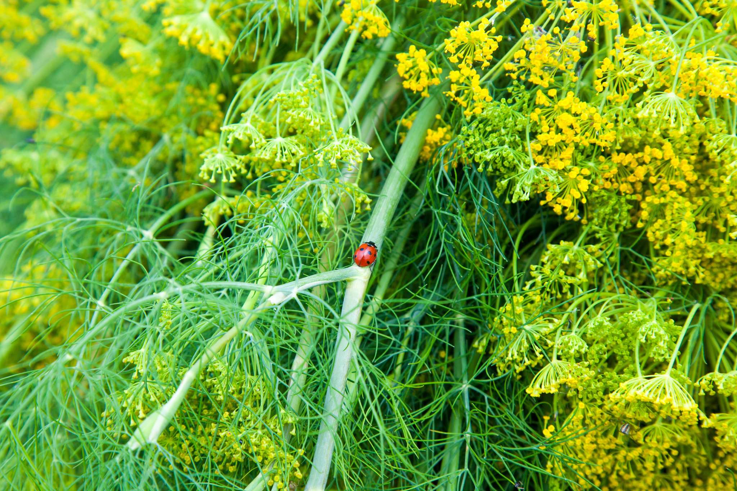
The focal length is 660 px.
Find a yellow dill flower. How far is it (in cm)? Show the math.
Position in the image: (656, 392)
Edge pixels: (619, 386), (697, 404)
Apparent size = √((697 − 619)² + (404 − 386)²) = 80 px
Physical size ≈ 2.5 cm
Depth = focal length × physical size / apparent size = 660 × 2.5 / 80 = 20.6 cm
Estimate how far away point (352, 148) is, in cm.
22.0
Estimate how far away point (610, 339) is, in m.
0.22
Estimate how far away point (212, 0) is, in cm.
27.5
